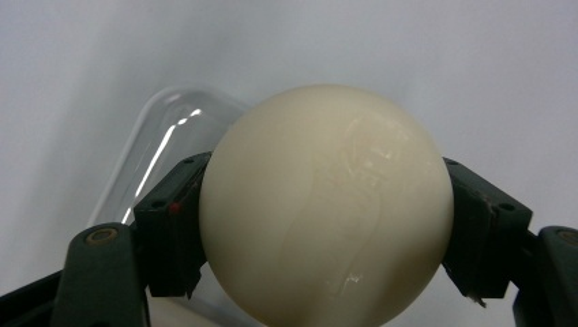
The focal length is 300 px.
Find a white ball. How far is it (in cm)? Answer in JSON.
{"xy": [327, 198], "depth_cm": 6.9}
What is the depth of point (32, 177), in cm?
14.4
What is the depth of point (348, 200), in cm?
6.9
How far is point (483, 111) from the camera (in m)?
0.139
